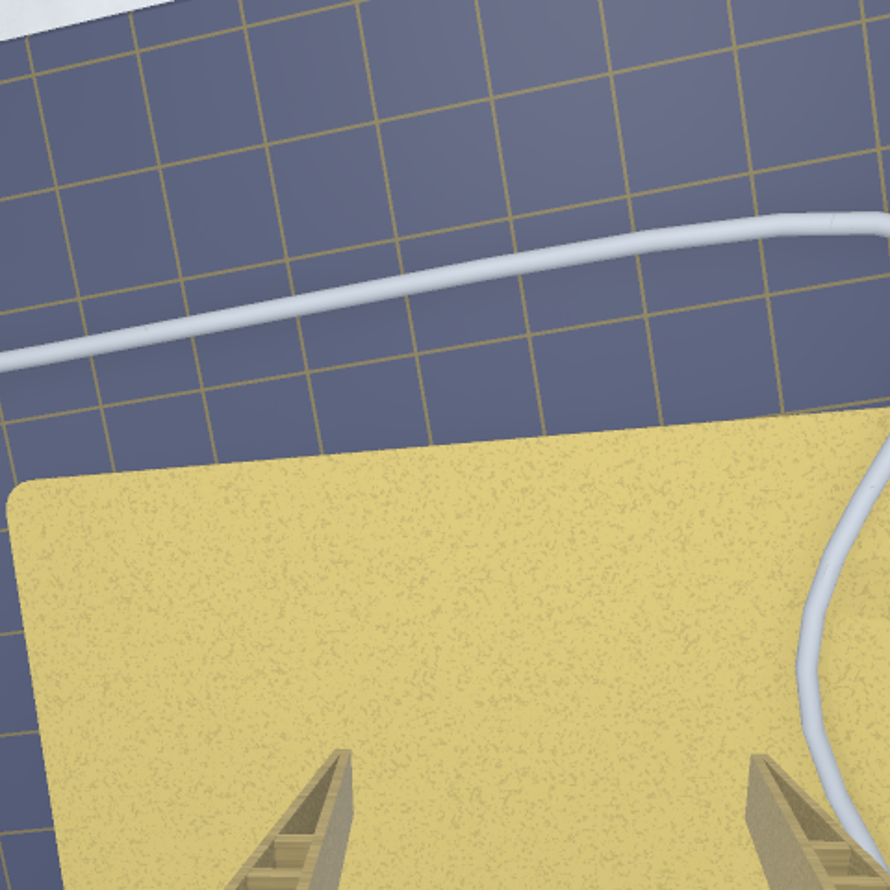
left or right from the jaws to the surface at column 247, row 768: left
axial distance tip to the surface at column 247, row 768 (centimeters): 10
